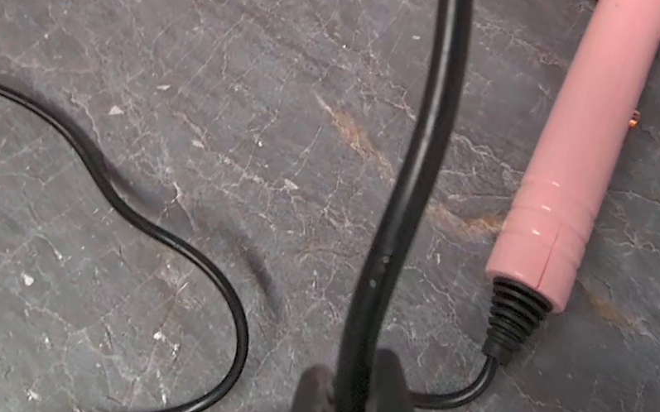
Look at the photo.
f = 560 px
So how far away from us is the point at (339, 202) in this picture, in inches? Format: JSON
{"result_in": 10.3}

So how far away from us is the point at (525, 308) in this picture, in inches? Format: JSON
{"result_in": 9.2}

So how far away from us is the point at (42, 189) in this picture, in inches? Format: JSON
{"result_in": 9.8}

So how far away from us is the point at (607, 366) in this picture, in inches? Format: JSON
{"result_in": 10.0}

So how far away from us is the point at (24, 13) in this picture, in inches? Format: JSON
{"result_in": 10.7}

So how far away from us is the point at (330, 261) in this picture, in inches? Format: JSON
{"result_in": 10.0}

